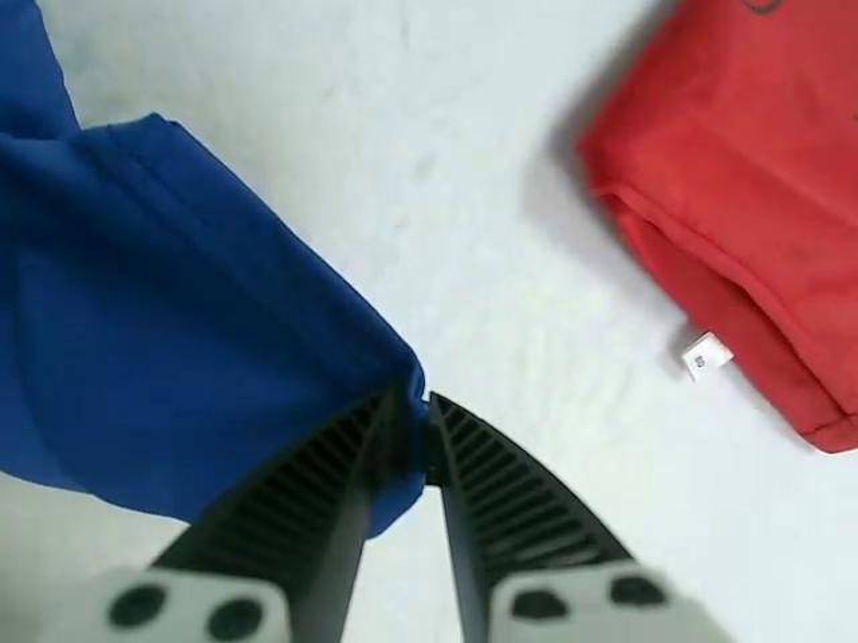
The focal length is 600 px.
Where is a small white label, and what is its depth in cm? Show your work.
Position in the image: (707, 356)
Endpoints: (687, 367), (721, 344)
Span in the image = √((721 - 687)² + (367 - 344)²) = 41 px
Actual span ≈ 1.5 cm
Distance = focal length · actual span / span in the image = 600 · 1.5 / 41 = 22.0 cm
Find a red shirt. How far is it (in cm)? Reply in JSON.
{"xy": [738, 176], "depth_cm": 19.9}
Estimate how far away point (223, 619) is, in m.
0.07
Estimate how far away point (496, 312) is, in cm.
21.4
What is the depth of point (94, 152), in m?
0.15
